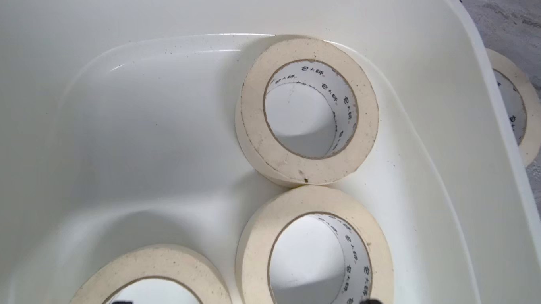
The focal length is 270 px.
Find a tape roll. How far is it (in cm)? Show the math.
Location: (304, 61)
Edge pixels: (301, 38), (311, 183)
Apparent size = √((311 − 301)² + (183 − 38)²) = 145 px
Physical size ≈ 11.6 cm
Depth = focal length × physical size / apparent size = 270 × 11.6 / 145 = 21.6 cm
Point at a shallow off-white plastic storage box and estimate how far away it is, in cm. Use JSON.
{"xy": [89, 162], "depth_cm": 21.7}
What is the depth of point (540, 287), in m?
0.161
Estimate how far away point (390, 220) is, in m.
0.245
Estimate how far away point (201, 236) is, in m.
0.220
